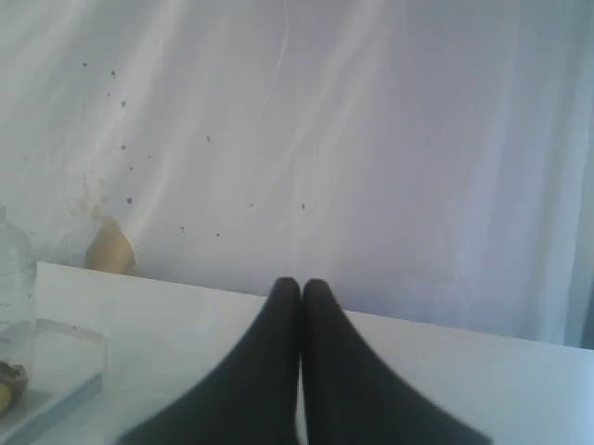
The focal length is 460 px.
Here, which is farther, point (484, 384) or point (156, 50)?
point (156, 50)

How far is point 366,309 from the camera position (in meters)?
0.830

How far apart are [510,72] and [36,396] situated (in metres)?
0.756

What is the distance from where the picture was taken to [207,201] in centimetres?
84.7

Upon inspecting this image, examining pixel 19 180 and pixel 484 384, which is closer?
pixel 484 384

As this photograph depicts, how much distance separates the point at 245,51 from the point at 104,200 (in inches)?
15.61

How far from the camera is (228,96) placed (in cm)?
80.2

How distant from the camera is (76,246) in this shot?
92.1 centimetres

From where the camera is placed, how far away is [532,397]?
569 millimetres

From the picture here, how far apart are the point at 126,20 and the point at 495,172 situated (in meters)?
0.681

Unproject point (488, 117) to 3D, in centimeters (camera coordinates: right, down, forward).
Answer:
(30.3, -13.4, 72.3)

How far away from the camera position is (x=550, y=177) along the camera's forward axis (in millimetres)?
725

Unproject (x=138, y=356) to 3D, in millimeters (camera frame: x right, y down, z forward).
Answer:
(-205, 202, 603)

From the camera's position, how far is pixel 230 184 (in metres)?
0.832

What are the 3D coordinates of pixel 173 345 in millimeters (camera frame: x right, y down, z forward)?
(-170, 198, 637)

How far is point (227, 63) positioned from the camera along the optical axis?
79.2 cm

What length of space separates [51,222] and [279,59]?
1.835ft

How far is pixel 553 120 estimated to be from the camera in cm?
70.7

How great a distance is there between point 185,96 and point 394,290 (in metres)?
0.509

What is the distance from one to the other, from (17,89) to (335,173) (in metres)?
0.634

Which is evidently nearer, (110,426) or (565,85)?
(110,426)
